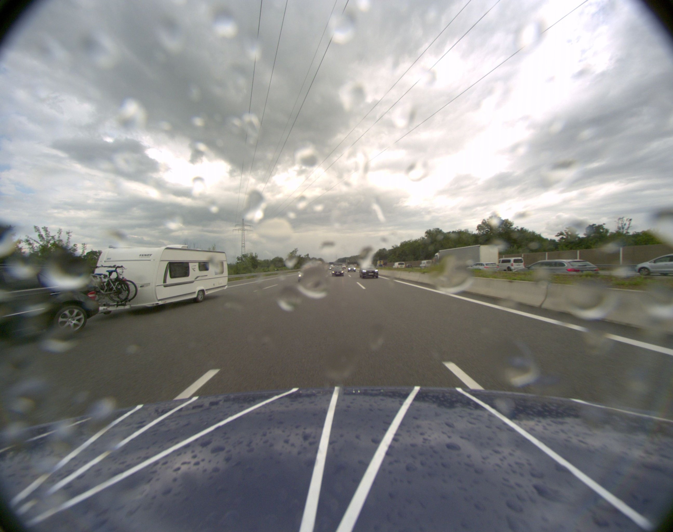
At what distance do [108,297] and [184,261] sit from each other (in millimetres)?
2778

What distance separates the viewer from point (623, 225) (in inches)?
1336

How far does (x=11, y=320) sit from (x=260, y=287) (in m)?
15.1

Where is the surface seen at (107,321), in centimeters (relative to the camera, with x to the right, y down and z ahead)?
(-773, 178, 795)

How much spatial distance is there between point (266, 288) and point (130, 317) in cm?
972

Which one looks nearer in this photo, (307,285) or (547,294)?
(547,294)

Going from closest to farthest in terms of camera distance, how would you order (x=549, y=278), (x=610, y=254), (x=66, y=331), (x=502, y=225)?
(x=66, y=331)
(x=549, y=278)
(x=610, y=254)
(x=502, y=225)

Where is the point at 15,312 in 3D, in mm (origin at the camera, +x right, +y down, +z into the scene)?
(-6685, 913, 4907)

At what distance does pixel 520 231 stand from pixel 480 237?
28.3 ft

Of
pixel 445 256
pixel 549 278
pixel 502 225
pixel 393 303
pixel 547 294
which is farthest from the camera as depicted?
pixel 502 225

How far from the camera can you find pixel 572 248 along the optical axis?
127 ft

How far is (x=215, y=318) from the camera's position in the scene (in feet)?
26.3

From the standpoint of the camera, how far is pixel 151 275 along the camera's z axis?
853 centimetres

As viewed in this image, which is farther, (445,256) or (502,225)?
(502,225)

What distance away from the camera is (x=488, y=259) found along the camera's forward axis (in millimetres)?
32203

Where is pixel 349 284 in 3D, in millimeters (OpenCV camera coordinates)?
(998, 1346, 20461)

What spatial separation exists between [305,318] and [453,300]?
6749mm

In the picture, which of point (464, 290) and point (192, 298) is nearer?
point (192, 298)

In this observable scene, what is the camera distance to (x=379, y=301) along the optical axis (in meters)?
10.8

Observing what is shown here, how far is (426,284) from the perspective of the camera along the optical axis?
689 inches

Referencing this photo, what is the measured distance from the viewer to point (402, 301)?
10447 mm

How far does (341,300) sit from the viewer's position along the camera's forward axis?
11271 mm

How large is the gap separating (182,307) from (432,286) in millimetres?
14706
